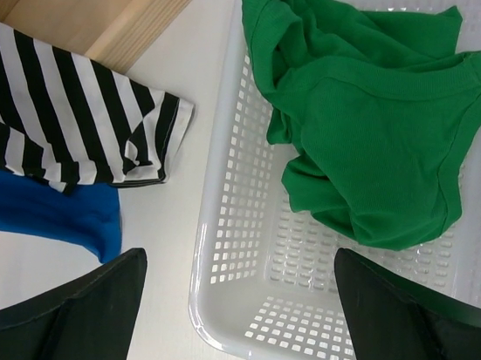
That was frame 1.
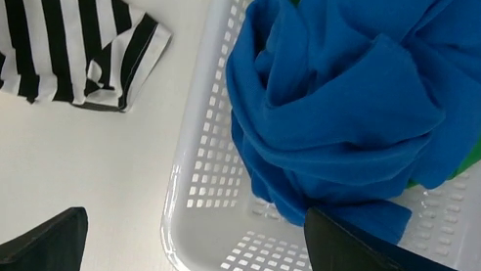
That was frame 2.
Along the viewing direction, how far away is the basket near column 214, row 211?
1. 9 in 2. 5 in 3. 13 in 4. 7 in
3. 13 in
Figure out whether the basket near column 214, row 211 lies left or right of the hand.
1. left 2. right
2. right
